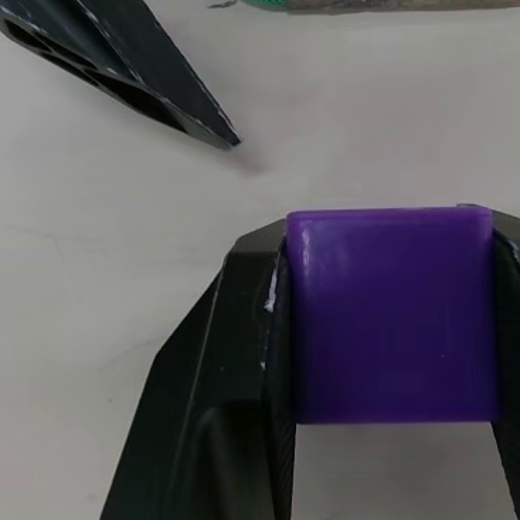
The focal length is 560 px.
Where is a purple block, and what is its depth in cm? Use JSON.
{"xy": [390, 285], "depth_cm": 7.7}
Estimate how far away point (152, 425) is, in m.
0.057
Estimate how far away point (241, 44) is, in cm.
11.5
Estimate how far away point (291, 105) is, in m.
0.111
